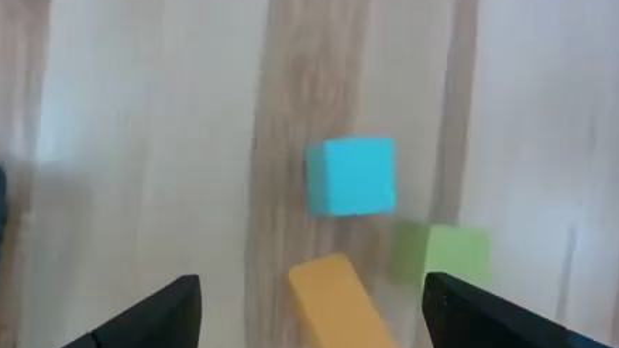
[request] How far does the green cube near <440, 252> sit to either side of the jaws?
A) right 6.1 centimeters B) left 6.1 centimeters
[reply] A
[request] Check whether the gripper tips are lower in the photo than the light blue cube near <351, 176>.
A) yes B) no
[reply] A
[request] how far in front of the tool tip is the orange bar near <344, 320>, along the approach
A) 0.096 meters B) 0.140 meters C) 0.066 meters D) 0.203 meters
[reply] C
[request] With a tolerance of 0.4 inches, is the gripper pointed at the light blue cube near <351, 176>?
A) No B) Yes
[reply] A
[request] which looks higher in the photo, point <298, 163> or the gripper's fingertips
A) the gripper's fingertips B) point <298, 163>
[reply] B
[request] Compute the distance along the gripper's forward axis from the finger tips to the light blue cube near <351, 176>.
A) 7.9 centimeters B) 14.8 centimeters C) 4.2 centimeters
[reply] A
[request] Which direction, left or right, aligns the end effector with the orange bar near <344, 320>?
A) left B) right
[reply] B
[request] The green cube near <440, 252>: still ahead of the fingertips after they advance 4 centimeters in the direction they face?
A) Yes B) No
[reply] A
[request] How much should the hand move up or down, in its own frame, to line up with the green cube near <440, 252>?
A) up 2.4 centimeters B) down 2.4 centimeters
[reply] B
